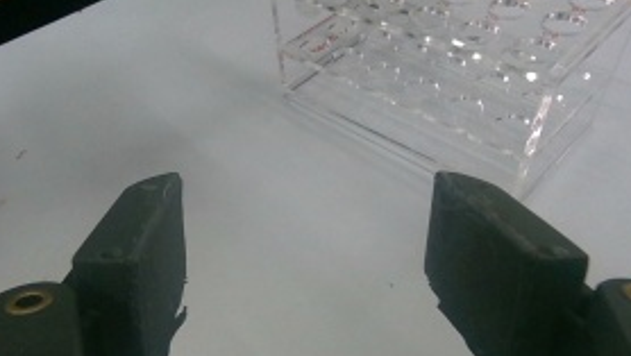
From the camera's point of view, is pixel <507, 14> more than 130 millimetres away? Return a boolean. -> True
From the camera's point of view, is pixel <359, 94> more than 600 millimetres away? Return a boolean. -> False
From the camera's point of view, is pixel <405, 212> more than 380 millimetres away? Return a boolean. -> False
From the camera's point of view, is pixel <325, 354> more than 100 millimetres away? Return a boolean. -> True
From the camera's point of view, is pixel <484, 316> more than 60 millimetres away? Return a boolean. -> True
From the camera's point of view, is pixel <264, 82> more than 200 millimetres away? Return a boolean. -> True
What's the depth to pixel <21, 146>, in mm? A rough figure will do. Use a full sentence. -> The distance between the camera and pixel <21, 146> comes out to 295 millimetres.
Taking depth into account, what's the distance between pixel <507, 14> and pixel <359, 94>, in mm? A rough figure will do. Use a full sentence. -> The Euclidean distance from pixel <507, 14> to pixel <359, 94> measures 79 millimetres.
